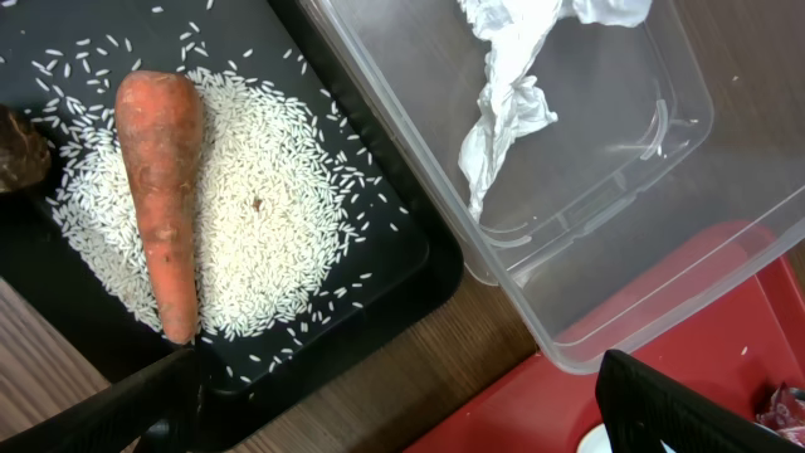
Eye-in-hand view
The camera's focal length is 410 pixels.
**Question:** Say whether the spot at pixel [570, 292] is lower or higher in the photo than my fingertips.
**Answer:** higher

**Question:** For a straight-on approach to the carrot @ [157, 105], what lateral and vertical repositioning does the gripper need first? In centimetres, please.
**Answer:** left by 11.1 / up by 4.1

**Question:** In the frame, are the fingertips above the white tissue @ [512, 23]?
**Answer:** no

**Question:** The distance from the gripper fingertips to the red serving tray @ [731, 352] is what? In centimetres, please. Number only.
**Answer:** 33.6

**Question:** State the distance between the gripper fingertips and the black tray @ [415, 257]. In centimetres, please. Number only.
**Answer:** 16.2

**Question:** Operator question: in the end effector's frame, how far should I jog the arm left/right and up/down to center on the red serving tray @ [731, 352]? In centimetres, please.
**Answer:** right by 25.2 / down by 15.0

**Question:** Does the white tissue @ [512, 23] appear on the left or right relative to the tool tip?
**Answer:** right

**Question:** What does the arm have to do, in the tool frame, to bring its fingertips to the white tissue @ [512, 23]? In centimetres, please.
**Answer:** right by 5.5 / up by 7.4 / forward by 15.7

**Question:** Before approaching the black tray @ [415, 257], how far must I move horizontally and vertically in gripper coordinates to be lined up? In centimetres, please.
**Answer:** right by 0.8 / down by 5.8

